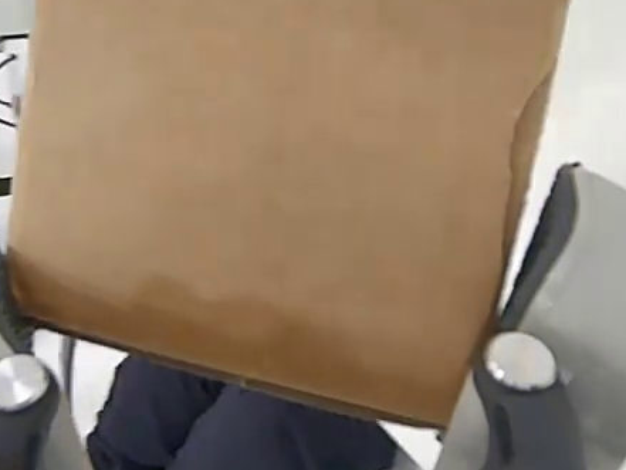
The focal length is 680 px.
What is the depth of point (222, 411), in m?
0.766
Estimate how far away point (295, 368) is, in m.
0.105
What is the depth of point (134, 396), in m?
0.917
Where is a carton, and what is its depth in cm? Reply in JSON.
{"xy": [297, 94], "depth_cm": 10.2}
